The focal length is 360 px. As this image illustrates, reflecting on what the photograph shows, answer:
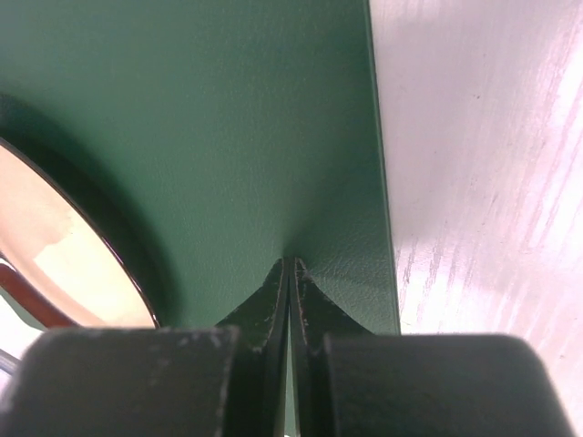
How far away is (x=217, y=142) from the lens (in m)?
0.139

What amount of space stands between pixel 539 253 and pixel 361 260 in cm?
5.7

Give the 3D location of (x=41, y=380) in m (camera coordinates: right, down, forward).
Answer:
(-0.021, 0.013, 0.029)

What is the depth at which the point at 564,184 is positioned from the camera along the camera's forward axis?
87mm

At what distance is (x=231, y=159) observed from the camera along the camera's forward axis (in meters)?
0.140

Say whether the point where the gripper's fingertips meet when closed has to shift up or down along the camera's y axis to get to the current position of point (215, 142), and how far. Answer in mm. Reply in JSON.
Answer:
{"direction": "up", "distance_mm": 50}

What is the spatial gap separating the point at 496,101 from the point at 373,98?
32mm

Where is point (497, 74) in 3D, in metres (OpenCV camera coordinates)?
(0.048, -0.035, 0.082)

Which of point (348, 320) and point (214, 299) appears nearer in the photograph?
point (348, 320)

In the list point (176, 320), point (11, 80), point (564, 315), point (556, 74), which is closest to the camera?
point (556, 74)

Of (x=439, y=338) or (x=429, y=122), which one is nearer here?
(x=439, y=338)

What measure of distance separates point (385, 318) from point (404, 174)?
0.215 ft

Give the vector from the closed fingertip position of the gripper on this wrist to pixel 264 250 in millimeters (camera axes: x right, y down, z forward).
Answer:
(-12, -6, 9)

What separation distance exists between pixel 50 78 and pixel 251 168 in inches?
4.46

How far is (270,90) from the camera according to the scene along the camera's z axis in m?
0.117

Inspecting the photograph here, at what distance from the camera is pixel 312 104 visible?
0.369 ft

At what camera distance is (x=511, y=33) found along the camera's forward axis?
0.252 feet

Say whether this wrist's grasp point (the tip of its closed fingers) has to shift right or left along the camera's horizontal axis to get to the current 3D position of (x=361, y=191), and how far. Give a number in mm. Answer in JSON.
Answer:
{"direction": "right", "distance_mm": 24}

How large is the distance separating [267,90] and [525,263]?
0.097 meters

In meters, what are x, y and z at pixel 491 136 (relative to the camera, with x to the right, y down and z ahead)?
(0.050, -0.023, 0.089)

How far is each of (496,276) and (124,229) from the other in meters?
0.180

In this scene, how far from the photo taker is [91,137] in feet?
0.564

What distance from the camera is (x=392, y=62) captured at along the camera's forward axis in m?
0.090

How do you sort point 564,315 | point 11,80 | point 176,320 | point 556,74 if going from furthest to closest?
1. point 176,320
2. point 11,80
3. point 564,315
4. point 556,74

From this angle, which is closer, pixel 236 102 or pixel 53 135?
pixel 236 102

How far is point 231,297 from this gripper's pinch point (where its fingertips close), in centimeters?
5.7

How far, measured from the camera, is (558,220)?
9.2 cm
